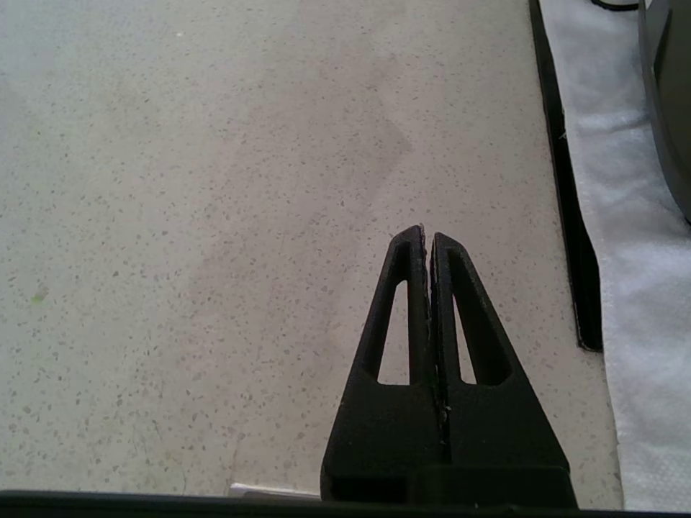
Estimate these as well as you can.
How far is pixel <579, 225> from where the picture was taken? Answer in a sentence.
Pixel <579, 225> lies at roughly 347 millimeters from the camera.
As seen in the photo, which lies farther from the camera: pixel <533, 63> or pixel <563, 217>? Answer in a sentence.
When pixel <533, 63> and pixel <563, 217> are compared by camera distance, the farther is pixel <533, 63>.
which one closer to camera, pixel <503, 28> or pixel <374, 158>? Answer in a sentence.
Between pixel <503, 28> and pixel <374, 158>, the lens is nearest to pixel <374, 158>.
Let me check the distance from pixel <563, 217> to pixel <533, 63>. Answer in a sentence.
The distance from pixel <563, 217> to pixel <533, 63> is 188 millimeters.
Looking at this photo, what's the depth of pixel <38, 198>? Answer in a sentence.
From the viewpoint of this photo, pixel <38, 198> is 402 millimeters away.
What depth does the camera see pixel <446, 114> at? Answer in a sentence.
Measured from the camera, pixel <446, 114> is 422 millimeters away.
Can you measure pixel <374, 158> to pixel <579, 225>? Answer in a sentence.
Measured in 3D, the distance from pixel <374, 158> to pixel <579, 225> is 174 millimeters.
